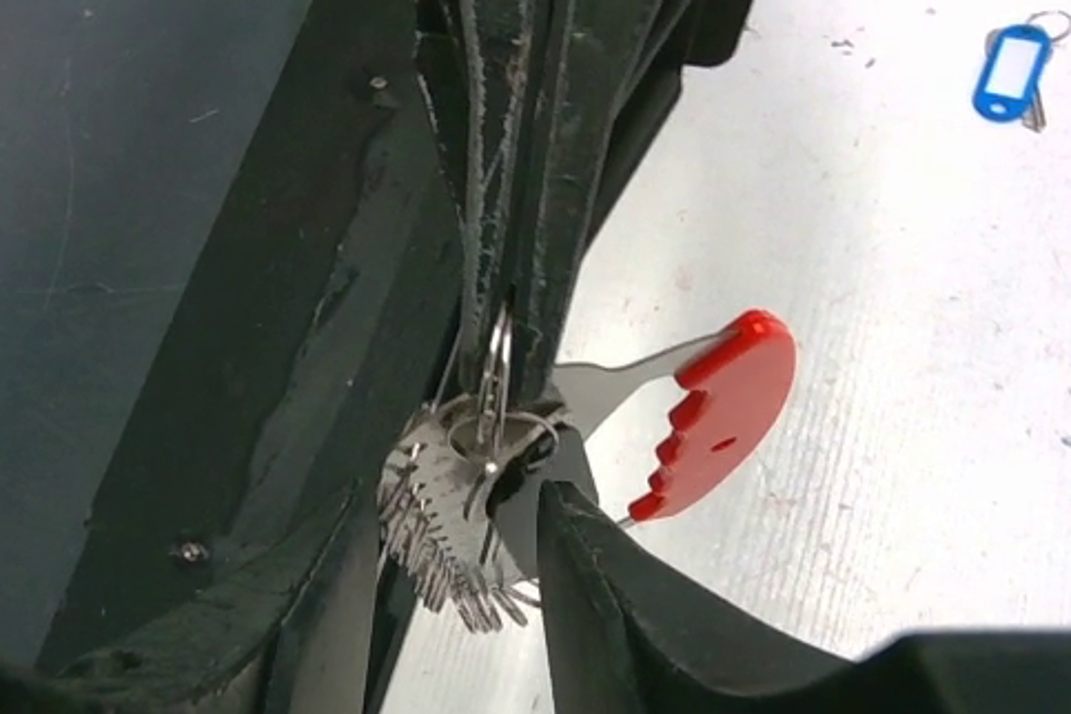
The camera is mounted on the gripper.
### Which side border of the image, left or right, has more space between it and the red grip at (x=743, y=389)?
left

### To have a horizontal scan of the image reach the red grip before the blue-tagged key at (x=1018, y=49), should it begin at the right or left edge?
left

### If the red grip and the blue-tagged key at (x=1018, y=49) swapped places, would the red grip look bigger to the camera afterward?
no

